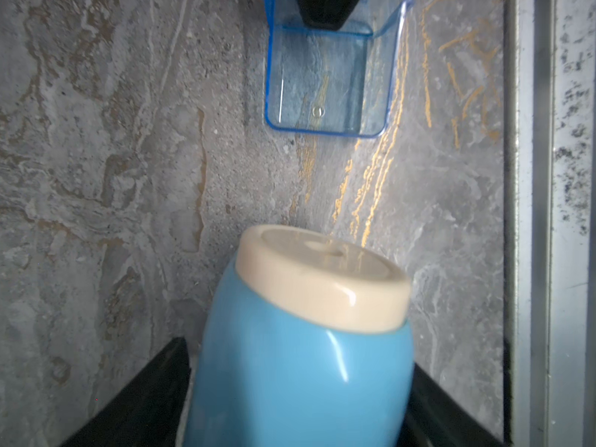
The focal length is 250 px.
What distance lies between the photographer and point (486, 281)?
0.471ft

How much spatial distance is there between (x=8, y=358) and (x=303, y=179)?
0.610ft

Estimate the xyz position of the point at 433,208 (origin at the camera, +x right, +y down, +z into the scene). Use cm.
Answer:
(7.0, -0.8, 13.5)

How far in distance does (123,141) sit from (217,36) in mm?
67

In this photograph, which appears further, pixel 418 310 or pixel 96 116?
pixel 418 310

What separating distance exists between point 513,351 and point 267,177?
0.539ft

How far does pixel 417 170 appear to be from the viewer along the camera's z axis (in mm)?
131

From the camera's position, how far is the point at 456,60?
124 mm

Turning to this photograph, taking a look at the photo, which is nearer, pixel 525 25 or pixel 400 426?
pixel 400 426

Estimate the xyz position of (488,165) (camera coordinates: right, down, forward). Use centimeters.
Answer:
(9.7, -2.8, 13.4)

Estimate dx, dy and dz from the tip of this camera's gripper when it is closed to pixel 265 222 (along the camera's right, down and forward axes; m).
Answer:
(-0.011, -0.047, 0.032)

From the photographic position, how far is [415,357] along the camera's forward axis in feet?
0.484

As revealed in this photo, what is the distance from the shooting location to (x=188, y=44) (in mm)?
113

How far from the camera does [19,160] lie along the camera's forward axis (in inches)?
4.55

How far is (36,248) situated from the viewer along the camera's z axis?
0.123m

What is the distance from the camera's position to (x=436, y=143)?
0.426 ft

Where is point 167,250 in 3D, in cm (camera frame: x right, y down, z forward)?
(-6.9, 1.3, 12.8)

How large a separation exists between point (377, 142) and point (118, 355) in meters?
0.175

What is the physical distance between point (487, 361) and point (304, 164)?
146 mm

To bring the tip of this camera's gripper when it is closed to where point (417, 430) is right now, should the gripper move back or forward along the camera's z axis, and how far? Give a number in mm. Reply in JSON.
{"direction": "back", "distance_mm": 26}

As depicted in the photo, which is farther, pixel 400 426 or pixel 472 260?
pixel 472 260

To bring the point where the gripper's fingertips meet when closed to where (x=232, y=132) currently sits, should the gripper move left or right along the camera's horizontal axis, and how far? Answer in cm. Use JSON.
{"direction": "left", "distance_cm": 2.7}

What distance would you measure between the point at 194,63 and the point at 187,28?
1.5 centimetres

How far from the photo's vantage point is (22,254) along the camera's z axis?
0.403 feet

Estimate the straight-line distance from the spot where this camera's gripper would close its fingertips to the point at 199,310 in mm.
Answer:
60
